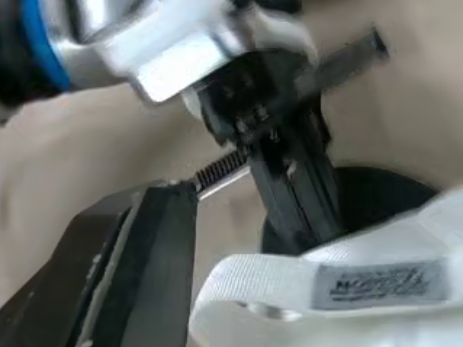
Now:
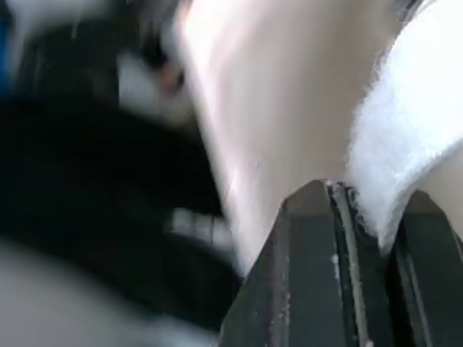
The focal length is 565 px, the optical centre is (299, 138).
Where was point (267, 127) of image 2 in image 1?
[51, 233]
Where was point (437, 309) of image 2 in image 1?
on the gripper
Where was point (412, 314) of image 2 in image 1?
on the gripper
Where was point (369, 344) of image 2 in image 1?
on the gripper
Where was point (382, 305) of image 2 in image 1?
on the gripper
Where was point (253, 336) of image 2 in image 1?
on the gripper
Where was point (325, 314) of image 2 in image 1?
on the gripper
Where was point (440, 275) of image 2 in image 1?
on the gripper
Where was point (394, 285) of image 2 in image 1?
on the gripper
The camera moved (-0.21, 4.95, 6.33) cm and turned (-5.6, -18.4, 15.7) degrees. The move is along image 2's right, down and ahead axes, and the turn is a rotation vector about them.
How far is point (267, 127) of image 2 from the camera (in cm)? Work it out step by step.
Match in image 1: (51, 233)
Lens distortion: small
Corrected for the turn = (51, 233) rotated by (5.6, 18.4, -15.7) degrees = (271, 207)
Disparity in y = 207 - 127 = 80 px
Pixels from centre = 207 - 138 = 69 px
Depth = (focal length * move down - pixels from centre * move ahead) / disparity = (565 * 4.95 - 69 * 6.33) / 80 = (2796.75 - 436.77) / 80 = 2359.98 / 80 = 29.5 cm
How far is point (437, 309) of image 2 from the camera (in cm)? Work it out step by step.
Match in image 1: it moves with the camera, so can't triangulate
Depth by eye ~ 6.2 cm
